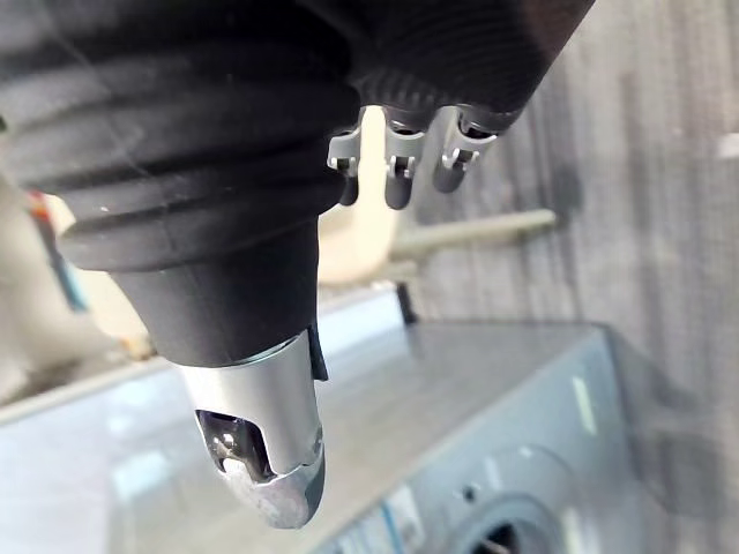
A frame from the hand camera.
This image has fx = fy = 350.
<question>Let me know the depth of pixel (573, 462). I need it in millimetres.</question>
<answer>624 millimetres</answer>
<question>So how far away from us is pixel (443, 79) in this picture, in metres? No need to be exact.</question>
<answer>0.07 metres</answer>
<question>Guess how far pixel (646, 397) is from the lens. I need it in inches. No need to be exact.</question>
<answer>25 inches</answer>
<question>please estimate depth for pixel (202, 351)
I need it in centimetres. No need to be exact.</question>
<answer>7 centimetres</answer>
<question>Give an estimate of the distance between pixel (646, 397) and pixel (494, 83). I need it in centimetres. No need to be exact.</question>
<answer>77 centimetres</answer>
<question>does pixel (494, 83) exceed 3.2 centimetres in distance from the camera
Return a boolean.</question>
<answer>True</answer>
